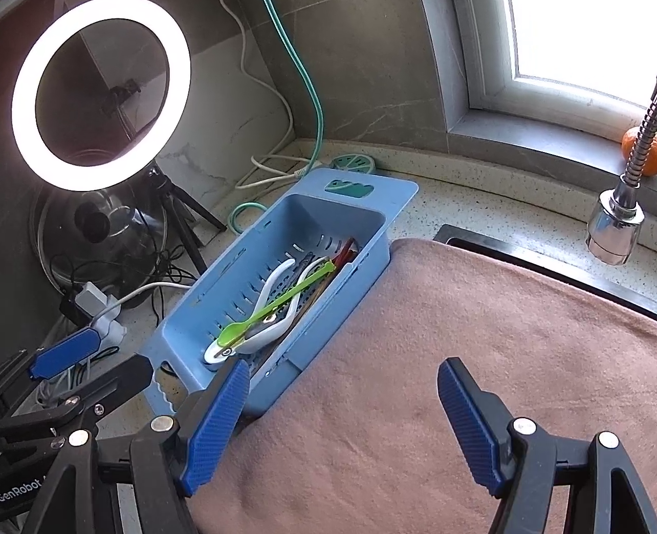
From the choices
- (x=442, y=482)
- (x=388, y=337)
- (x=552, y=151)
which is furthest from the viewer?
(x=552, y=151)

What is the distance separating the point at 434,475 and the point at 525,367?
0.12 meters

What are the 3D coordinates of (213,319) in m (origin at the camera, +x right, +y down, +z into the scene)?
(-0.153, 0.068, 0.397)

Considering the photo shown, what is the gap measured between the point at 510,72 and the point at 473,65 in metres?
0.06

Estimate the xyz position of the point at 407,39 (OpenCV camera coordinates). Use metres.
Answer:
(0.103, -0.313, 0.342)

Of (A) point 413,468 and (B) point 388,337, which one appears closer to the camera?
(A) point 413,468

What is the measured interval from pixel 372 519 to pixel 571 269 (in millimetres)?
346

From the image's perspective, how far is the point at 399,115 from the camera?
0.46 metres

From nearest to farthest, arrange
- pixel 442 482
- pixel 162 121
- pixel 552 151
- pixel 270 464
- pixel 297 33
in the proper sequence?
pixel 442 482 < pixel 270 464 < pixel 552 151 < pixel 162 121 < pixel 297 33

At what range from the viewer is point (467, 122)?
43.1cm

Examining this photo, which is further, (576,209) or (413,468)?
(576,209)

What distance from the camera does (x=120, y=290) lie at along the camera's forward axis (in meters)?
0.56

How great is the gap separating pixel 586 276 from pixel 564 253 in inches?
1.82

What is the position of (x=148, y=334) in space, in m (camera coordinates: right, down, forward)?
(-0.310, 0.111, 0.470)

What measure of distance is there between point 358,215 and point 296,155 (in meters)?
0.35

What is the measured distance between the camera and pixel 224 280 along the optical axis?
39.6 centimetres

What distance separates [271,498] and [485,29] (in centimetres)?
65.1

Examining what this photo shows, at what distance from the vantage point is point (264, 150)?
2.023ft

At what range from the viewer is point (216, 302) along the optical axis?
1.297 ft

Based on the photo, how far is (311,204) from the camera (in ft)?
1.39

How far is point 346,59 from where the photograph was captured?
1.400ft

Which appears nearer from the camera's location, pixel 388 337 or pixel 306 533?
pixel 306 533

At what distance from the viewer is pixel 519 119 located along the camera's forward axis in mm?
401
